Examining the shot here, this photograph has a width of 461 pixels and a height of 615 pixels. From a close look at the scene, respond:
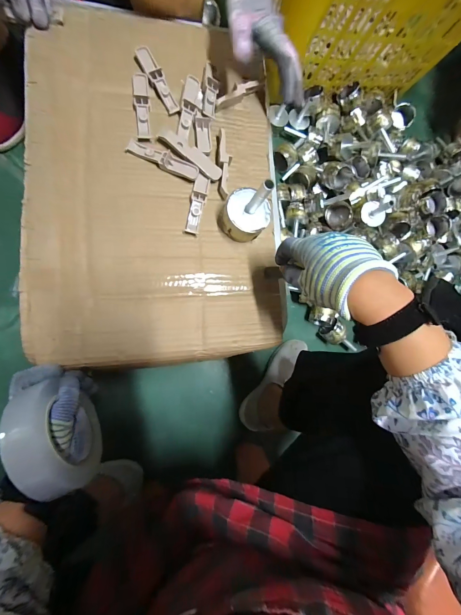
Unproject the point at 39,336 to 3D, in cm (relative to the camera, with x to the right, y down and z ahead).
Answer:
(-22.9, 3.5, 32.4)

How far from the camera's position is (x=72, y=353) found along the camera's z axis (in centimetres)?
33.3

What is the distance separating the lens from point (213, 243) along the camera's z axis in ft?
1.27

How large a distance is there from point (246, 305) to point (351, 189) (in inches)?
19.44

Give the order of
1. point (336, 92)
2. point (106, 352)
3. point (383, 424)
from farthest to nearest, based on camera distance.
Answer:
point (336, 92)
point (106, 352)
point (383, 424)

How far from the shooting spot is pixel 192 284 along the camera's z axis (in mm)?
370

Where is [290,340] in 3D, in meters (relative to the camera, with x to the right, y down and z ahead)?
(0.155, 0.085, 0.696)

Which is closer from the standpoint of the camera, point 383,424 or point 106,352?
point 383,424

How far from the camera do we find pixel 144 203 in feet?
1.21

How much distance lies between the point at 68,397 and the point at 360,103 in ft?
3.05

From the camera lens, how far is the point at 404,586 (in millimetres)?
303

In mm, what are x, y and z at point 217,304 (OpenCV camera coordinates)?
(-19, -5, 374)

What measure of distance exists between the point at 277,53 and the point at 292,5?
31.2 centimetres

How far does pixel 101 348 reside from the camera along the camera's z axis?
1.120 ft

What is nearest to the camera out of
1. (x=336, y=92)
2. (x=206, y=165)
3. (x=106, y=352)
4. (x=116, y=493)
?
(x=106, y=352)

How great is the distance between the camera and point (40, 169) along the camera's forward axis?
0.35m

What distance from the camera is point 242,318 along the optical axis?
0.38m

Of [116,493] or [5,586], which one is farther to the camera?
[116,493]

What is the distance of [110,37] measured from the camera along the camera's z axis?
0.38 metres

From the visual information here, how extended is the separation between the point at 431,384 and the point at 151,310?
0.31 metres

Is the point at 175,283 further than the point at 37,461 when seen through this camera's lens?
Yes

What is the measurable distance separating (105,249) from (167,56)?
301mm

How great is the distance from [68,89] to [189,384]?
578mm
